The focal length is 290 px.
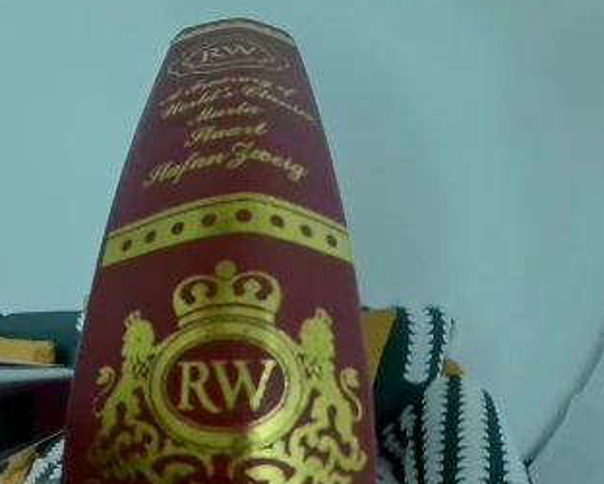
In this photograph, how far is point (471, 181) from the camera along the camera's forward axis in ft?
1.62

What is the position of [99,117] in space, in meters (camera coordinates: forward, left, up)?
(0.484, 0.370, 0.266)

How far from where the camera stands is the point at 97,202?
1.751 feet

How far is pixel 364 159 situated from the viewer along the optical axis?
496 millimetres

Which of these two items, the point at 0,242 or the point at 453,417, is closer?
the point at 453,417

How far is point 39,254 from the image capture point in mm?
562

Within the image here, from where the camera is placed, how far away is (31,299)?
59.5cm

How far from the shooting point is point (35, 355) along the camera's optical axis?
1.472ft

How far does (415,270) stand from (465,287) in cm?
10.8

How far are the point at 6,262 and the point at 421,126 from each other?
102.4cm

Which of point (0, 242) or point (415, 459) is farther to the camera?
point (0, 242)

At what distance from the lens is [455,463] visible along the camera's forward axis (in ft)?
1.10

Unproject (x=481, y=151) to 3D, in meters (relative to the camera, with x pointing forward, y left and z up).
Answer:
(0.479, -0.295, 0.156)

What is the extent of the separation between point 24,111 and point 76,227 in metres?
0.30

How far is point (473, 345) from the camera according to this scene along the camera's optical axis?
1.858 ft

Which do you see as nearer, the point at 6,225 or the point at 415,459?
the point at 415,459

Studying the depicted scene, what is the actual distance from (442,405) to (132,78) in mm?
784

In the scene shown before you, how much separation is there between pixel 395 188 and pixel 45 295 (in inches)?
34.07

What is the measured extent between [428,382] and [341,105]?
49.1 centimetres

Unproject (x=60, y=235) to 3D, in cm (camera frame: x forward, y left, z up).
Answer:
(55.2, 55.5, 4.6)

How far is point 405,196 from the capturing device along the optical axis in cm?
50.9
